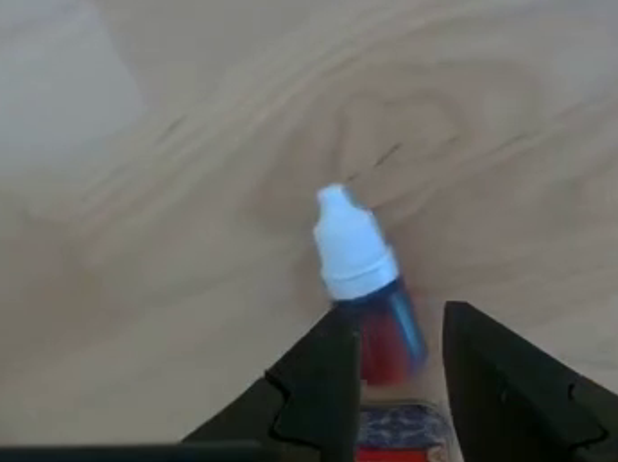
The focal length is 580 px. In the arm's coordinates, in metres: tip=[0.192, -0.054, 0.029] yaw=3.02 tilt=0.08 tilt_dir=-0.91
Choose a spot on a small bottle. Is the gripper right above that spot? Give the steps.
Small bottle: at (360, 265)
Where the gripper would land: (392, 255)
Offset right in the picture ≈ -0.007 m
Offset up in the picture ≈ -0.001 m
Picture right, in the arm's axes = (cos(yaw), sin(yaw)) = (cos(3.02), sin(3.02)) = (-0.993, 0.121)
Picture up, in the arm's axes = (-sin(yaw), cos(yaw)) = (-0.121, -0.993)
Move = offset right × picture right + offset up × picture up = -0.007 × (-0.993, 0.121) + (-0.001) × (-0.121, -0.993) = (0.007, 0.000) m
Target = tip + move = (0.192, -0.054) + (0.007, 0.000) = (0.199, -0.054) m
Length of the move = √(0.007² + 0.000²) = 0.007 m
Lined up (within 0.02 m)? 0.007 < 0.02, so yes
